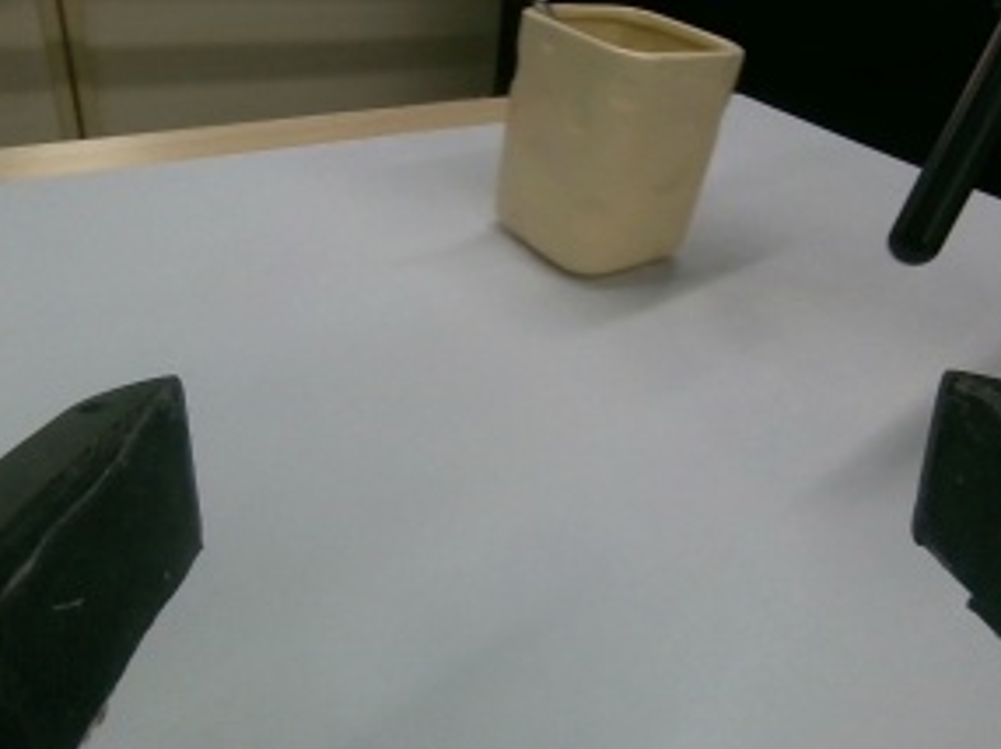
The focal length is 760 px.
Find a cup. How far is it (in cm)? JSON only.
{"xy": [624, 75], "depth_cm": 30.9}
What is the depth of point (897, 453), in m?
0.294
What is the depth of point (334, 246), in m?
0.365
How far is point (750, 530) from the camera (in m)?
0.249
